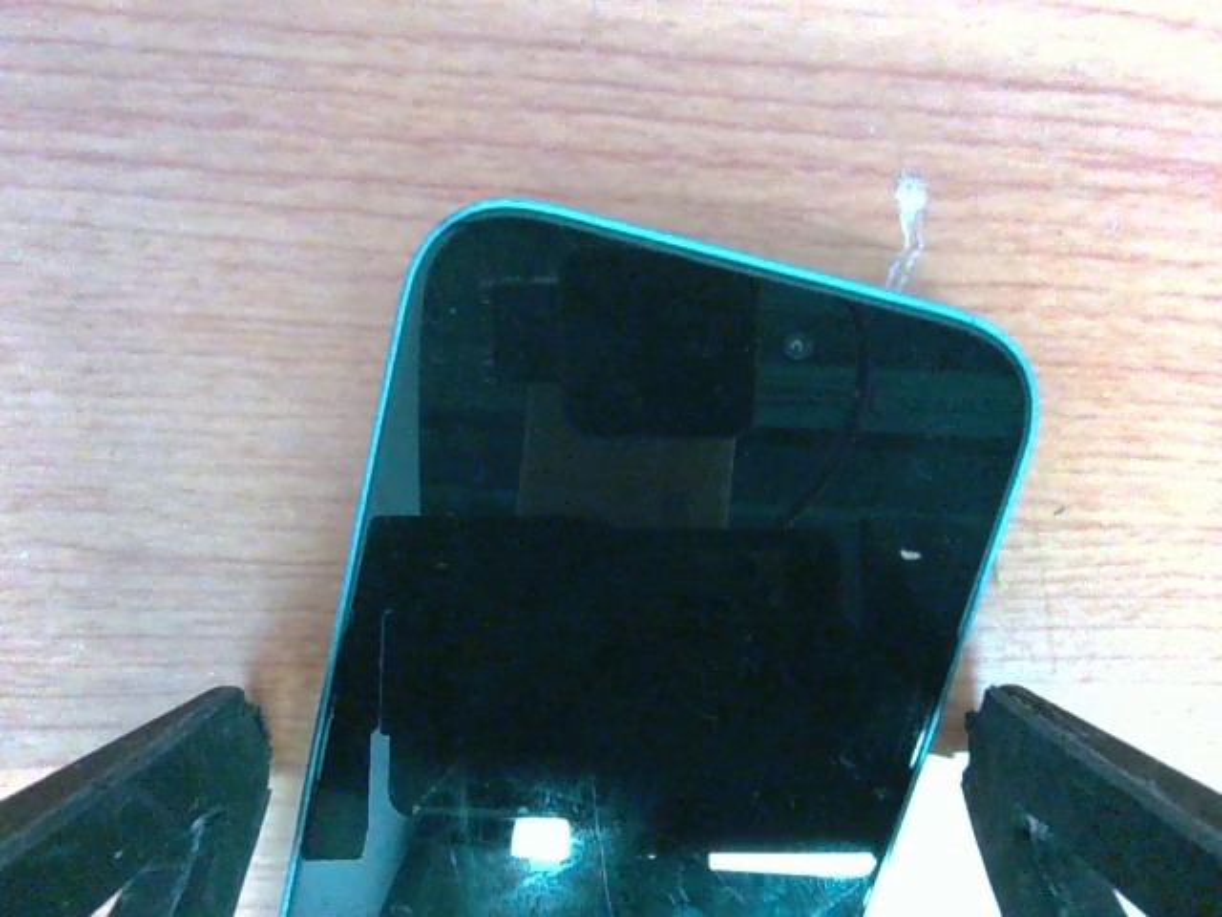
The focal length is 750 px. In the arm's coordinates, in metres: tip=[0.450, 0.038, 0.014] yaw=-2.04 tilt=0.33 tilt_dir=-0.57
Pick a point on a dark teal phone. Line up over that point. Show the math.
Dark teal phone: at (690, 495)
Where the gripper would land: (615, 734)
Error right in the image ≈ 0.009 m
Error up in the image ≈ 0.031 m
Image right, in the arm's axes = (cos(yaw), sin(yaw)) = (cos(-2.04), sin(-2.04)) = (-0.452, -0.892)
Image up, in the arm's axes = (-sin(yaw), cos(yaw)) = (0.892, -0.452)
Move = error right × image right + error up × image up = 0.009 × (-0.452, -0.892) + 0.031 × (0.892, -0.452) = (0.024, -0.022) m
Target = tip + move = (0.450, 0.038) + (0.024, -0.022) = (0.474, 0.016) m
Length of the move = √(0.024² + (-0.022)²) = 0.033 m
Lined up already (within 0.02 m)? 0.033 ≥ 0.02, so no
